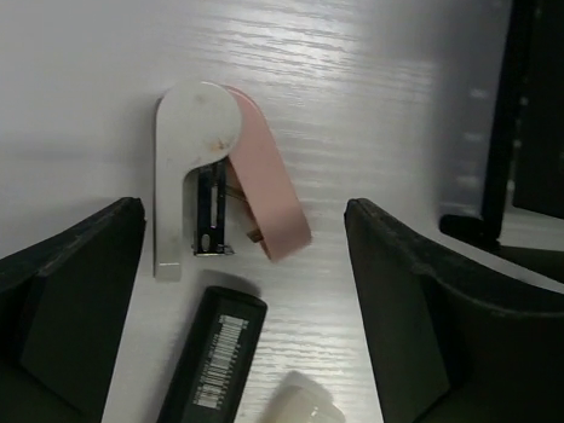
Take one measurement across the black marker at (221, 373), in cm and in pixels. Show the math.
True size ≈ 2.5 cm
Edges: (179, 359), (246, 381)
Size in the image = √((246 − 179)² + (381 − 359)²) = 71 px
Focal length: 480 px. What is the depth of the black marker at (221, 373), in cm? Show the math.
Distance = focal length × true size / size in the image = 480 × 2.5 / 71 = 16.9 cm
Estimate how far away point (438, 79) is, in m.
0.181
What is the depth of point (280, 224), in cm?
16.6
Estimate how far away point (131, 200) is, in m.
0.142
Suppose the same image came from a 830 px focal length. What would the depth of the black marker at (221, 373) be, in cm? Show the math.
Distance = focal length × true size / size in the image = 830 × 2.5 / 71 = 29.2 cm
